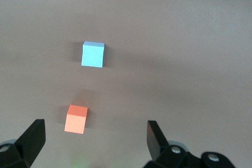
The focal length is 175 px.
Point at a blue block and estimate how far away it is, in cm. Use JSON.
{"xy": [93, 54], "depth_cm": 47.8}
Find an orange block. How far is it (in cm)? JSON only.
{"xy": [76, 119], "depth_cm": 53.9}
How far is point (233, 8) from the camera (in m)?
0.522
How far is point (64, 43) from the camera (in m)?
0.533
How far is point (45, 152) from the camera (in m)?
0.639
